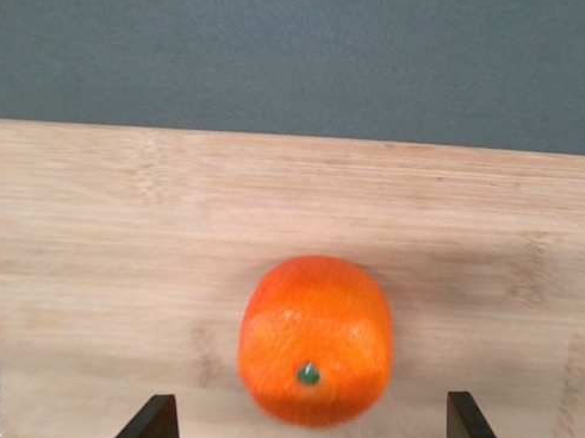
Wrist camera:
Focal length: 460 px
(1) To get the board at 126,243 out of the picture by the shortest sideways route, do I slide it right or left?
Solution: Left.
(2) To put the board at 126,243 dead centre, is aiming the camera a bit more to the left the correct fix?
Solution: Yes.
